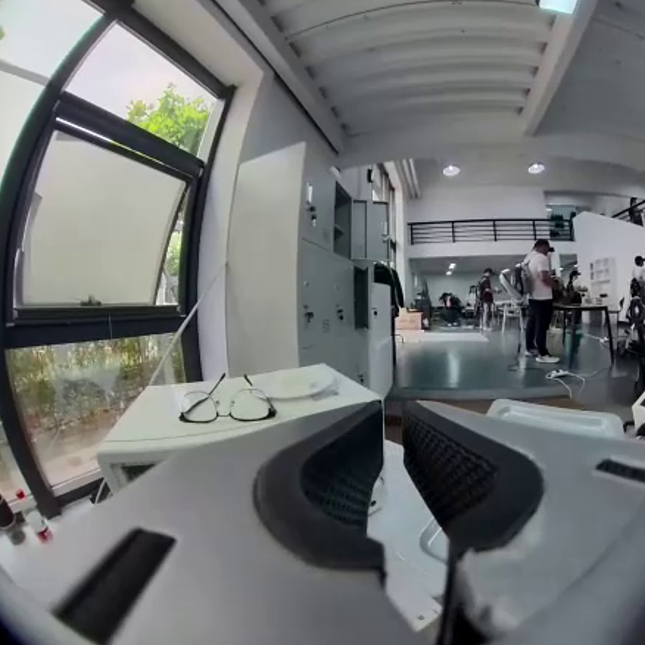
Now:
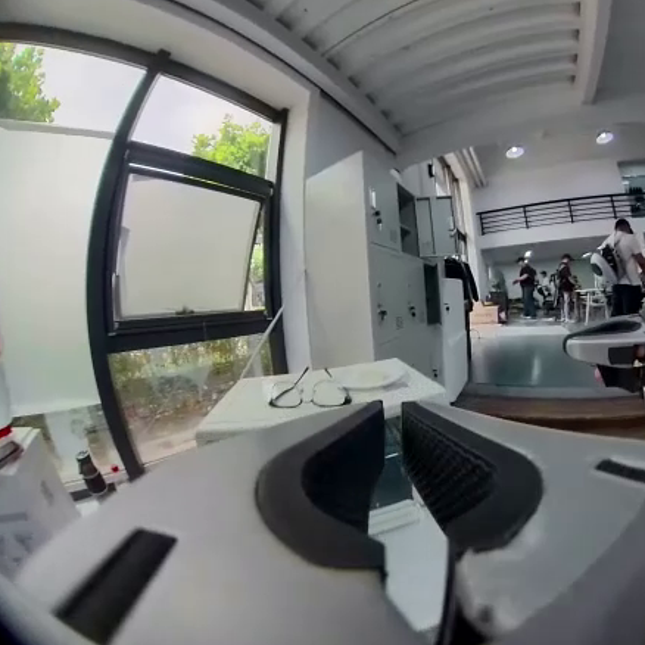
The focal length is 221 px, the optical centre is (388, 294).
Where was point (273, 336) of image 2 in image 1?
[185, 336]
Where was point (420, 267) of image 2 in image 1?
[350, 269]
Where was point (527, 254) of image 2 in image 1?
[452, 266]
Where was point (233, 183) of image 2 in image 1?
[162, 157]
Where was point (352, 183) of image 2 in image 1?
[290, 174]
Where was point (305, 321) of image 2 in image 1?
[223, 321]
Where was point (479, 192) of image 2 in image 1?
[412, 203]
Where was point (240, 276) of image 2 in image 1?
[154, 265]
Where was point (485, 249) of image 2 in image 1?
[412, 258]
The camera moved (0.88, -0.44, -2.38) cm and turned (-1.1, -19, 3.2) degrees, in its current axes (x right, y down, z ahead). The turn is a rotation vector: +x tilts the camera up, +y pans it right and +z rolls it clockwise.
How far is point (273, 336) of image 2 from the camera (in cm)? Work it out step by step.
In image 1: (185, 336)
Lens distortion: too large to triangulate
Depth by eye ≈ 125.4 cm
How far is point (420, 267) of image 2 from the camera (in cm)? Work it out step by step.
In image 1: (350, 269)
Lens distortion: small
Corrected for the turn = (350, 269) rotated by (1.1, 19, -3.2) degrees = (422, 265)
Shift in x = 422 − 420 = 2 px, too small to triangulate
Depth by eye ≈ 138.1 cm
